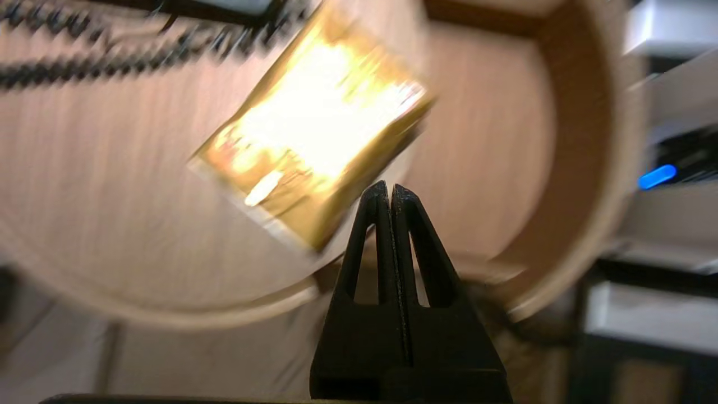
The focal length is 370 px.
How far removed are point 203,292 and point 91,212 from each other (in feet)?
0.363

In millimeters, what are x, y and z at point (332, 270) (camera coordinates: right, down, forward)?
(-22, 52, 304)

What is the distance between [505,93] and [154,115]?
342mm

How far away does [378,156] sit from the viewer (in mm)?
237

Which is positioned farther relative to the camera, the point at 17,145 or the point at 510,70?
the point at 510,70

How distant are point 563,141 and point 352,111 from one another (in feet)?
0.872

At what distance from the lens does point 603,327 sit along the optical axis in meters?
0.390

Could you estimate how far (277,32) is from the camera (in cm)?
28.9

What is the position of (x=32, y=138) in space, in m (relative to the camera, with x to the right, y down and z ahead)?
(-0.257, -0.053, 0.285)

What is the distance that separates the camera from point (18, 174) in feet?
0.934

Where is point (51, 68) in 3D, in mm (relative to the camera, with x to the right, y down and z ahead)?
(-238, -107, 281)

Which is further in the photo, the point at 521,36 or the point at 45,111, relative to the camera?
the point at 521,36

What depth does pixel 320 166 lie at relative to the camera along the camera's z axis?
23.2 centimetres

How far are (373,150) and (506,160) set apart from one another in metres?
0.218

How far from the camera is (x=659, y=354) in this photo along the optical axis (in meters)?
0.388

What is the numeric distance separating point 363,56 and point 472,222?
222 mm

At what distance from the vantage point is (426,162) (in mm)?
386

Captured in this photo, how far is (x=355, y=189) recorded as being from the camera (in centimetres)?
23.9

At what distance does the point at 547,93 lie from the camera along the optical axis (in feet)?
1.303

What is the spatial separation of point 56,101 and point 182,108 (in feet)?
0.307
